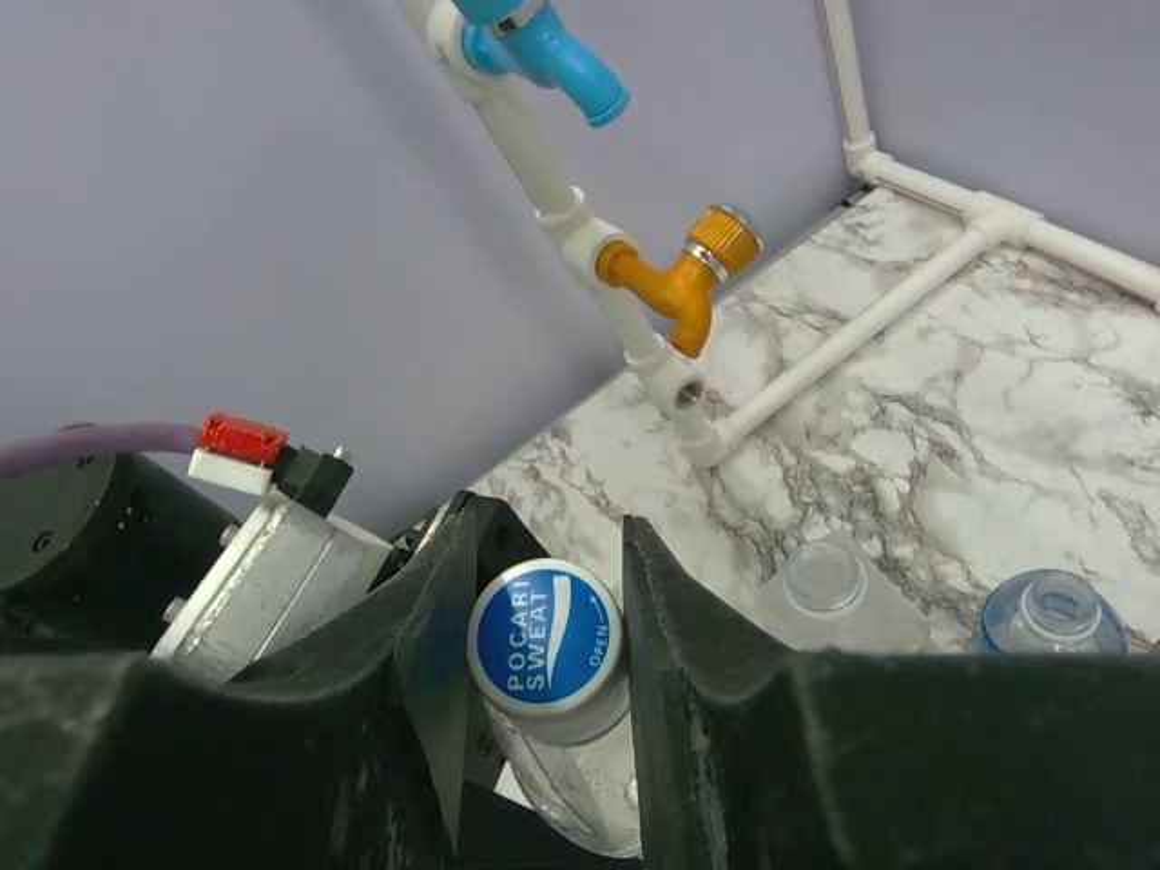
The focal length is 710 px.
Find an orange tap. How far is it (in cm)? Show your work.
Location: (722, 245)
Edge pixels: (647, 305), (732, 211)
Apparent size = √((732 − 647)² + (305 − 211)²) = 127 px
True size ≈ 6.9 cm
Depth = focal length × true size ÷ apparent size = 710 × 6.9 ÷ 127 = 38.6 cm
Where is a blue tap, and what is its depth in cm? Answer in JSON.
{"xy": [521, 37], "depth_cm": 27.4}
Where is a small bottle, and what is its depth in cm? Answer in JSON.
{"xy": [827, 599], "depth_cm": 35.5}
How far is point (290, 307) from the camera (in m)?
0.625
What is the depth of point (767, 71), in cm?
69.7
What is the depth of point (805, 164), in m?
0.787
